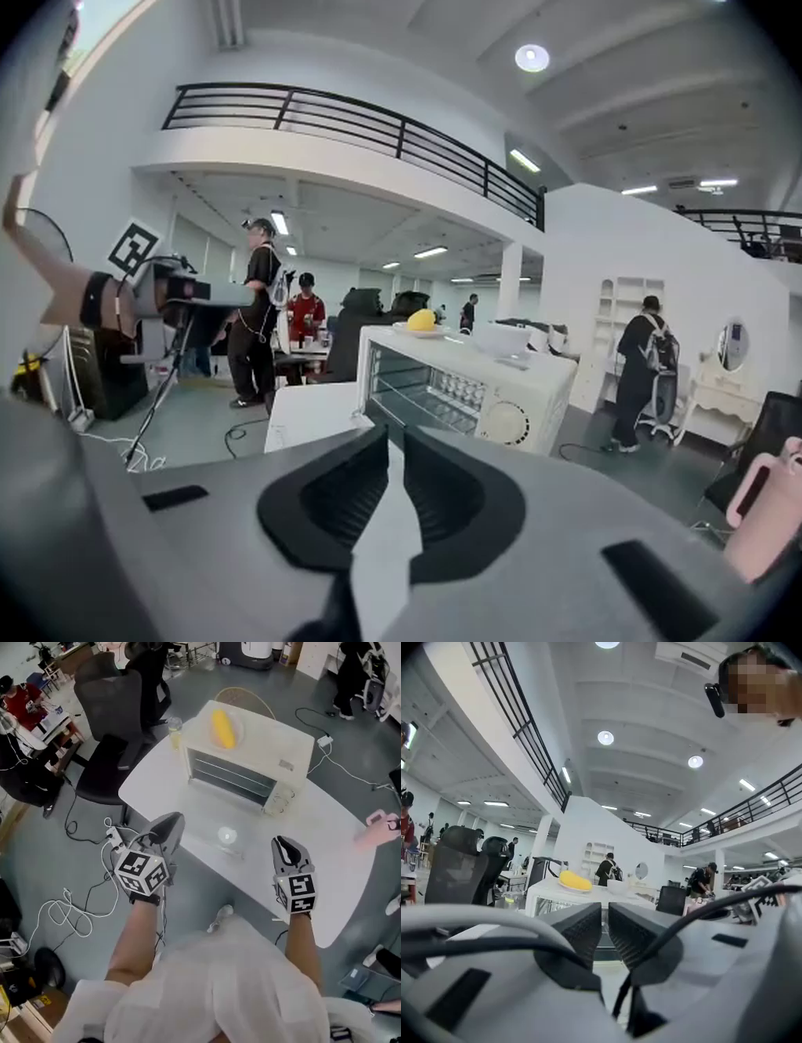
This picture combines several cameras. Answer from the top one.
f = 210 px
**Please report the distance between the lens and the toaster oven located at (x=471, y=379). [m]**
0.273m

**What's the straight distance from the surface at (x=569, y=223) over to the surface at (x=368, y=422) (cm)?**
437.4cm

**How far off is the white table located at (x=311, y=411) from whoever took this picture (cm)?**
53.8cm

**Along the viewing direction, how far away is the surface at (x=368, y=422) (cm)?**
49.6cm

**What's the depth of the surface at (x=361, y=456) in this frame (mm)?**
77mm

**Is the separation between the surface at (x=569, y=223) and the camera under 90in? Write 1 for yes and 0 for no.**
0

